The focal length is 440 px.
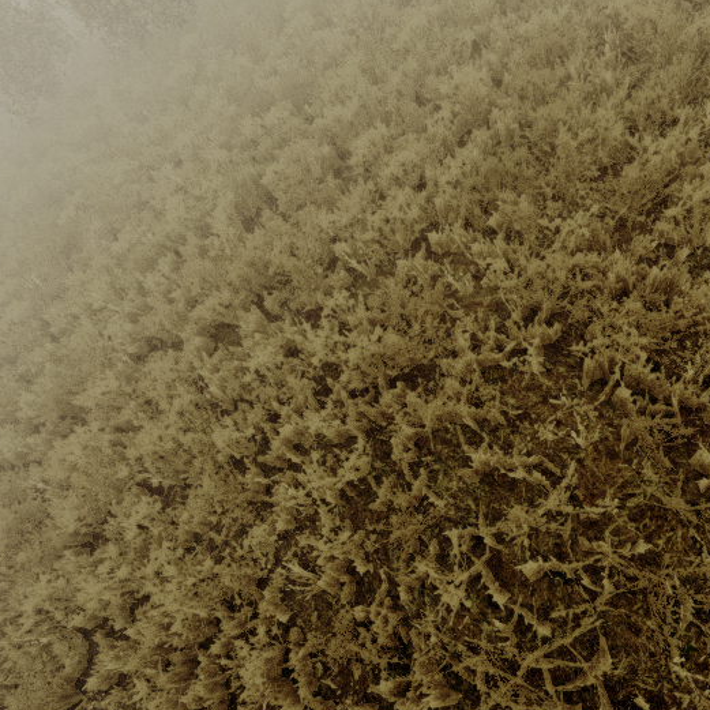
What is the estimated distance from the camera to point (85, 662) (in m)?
4.47

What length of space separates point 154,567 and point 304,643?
156 cm

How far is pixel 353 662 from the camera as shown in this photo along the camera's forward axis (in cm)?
322

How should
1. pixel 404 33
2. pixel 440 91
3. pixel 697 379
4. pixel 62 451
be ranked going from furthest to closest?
pixel 404 33, pixel 440 91, pixel 62 451, pixel 697 379

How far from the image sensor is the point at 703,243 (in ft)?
12.1

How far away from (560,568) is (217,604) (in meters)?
2.89

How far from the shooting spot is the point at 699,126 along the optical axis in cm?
349

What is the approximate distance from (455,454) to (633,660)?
168cm

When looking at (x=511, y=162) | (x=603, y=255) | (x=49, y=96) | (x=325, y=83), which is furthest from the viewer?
(x=49, y=96)

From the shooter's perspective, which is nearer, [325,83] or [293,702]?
[293,702]

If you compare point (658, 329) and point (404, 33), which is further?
point (404, 33)

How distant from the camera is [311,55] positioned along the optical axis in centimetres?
750

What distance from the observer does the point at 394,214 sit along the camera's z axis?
182 inches

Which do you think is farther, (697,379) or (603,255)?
(603,255)

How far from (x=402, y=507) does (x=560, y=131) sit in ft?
12.1

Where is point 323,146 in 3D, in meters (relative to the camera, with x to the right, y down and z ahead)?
(-0.46, -3.04, 6.18)

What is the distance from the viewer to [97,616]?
4583 mm

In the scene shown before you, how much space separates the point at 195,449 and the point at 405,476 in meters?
2.18

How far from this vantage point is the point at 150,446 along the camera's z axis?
4549 millimetres

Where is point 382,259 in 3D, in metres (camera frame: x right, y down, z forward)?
(0.32, -1.13, 5.10)

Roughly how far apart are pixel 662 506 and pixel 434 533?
162cm

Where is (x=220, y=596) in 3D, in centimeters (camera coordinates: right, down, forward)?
(-119, 211, 392)

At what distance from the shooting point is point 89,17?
35.6 feet
